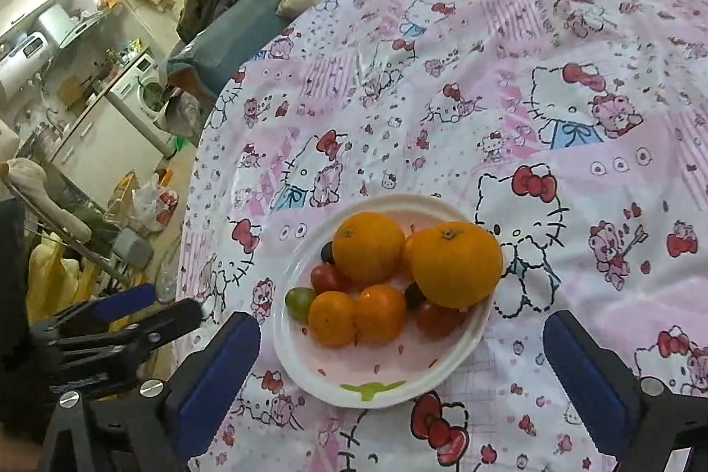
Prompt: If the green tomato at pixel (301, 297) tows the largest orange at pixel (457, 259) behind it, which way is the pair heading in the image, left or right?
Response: left

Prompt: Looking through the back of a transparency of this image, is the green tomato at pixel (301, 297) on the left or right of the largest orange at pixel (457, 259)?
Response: right

